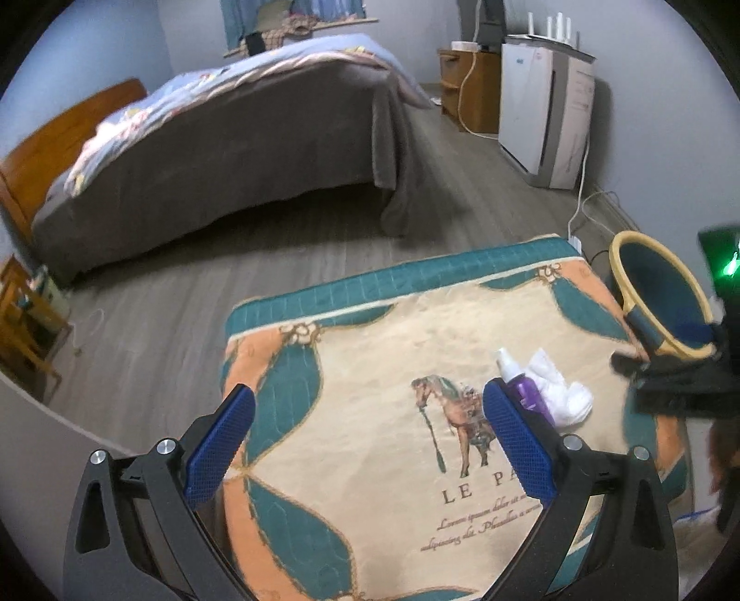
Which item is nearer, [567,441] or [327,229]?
[567,441]

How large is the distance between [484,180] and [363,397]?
989mm

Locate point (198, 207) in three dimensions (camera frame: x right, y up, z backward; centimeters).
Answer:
(-53.8, 30.5, -73.2)

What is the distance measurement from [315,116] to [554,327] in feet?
2.147

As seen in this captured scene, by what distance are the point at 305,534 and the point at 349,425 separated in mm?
117

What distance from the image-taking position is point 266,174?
0.671 m

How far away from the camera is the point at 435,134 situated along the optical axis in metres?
1.319

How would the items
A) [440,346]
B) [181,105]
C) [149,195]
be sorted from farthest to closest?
[149,195] > [181,105] > [440,346]

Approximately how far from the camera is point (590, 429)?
0.669 feet

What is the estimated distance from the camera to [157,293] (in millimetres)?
757

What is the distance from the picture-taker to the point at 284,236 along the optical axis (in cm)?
83.2

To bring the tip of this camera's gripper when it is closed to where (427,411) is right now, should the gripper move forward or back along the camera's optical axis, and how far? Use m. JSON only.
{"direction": "forward", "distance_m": 0.125}

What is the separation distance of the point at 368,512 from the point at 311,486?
2.22 inches

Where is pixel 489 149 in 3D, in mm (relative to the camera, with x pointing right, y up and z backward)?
(580, 766, -1160)

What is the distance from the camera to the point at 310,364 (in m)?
0.296

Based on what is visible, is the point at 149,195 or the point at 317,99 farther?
the point at 149,195

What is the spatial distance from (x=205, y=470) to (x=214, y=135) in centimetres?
81.0

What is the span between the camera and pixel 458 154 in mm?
1120

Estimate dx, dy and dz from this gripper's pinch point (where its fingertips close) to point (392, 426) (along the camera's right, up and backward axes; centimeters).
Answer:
(2.1, -7.9, -11.8)

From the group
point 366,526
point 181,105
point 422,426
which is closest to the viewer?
point 366,526

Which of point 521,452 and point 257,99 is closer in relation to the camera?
point 521,452

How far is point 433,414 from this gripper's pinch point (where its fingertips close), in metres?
0.152

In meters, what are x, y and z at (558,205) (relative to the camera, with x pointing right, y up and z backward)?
(0.682, 0.365, -0.829)

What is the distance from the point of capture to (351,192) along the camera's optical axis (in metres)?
0.955

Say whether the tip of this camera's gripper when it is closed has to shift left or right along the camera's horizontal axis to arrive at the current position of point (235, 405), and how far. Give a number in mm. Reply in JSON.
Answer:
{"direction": "left", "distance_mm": 49}

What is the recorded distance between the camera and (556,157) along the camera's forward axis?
0.795 m

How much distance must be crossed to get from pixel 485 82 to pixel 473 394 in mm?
1559
